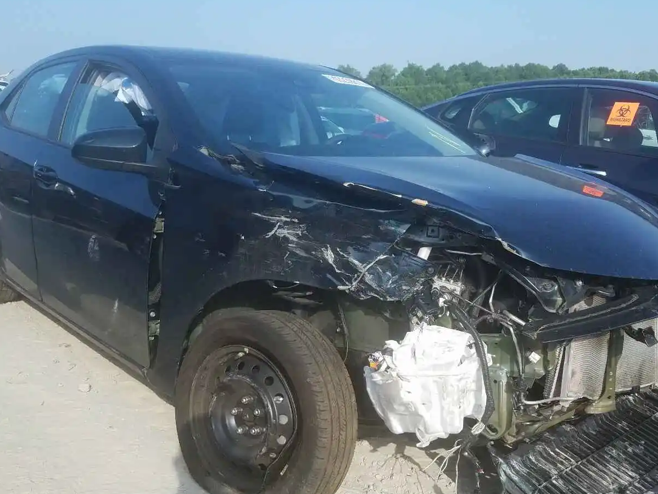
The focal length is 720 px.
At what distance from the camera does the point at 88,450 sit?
3.08m

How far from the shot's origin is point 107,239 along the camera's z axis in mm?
3059

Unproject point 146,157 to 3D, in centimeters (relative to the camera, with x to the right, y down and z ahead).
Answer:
(-73, -35, 290)

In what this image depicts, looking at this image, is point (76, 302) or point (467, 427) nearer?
point (467, 427)

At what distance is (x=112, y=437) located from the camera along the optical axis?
3197mm

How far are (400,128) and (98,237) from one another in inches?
59.4

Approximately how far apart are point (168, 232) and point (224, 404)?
0.69 metres

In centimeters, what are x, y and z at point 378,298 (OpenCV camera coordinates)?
(16, 16, 232)

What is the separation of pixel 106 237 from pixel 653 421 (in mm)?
2365

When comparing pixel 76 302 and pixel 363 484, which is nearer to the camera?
pixel 363 484

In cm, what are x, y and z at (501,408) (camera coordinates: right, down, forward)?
(55, 51, 228)

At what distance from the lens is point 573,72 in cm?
1092

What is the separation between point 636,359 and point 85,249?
7.58 ft

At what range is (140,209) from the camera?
289 centimetres

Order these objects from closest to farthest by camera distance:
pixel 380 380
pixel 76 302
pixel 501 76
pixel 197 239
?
pixel 380 380 → pixel 197 239 → pixel 76 302 → pixel 501 76

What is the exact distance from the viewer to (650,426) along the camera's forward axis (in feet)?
9.32

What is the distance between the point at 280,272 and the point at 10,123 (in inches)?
102

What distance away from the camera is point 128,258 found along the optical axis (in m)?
2.96

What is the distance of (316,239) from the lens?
2398 mm

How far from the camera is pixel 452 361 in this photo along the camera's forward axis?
2.19 meters

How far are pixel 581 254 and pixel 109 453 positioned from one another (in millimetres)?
2074

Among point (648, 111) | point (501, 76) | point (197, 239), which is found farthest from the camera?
point (501, 76)
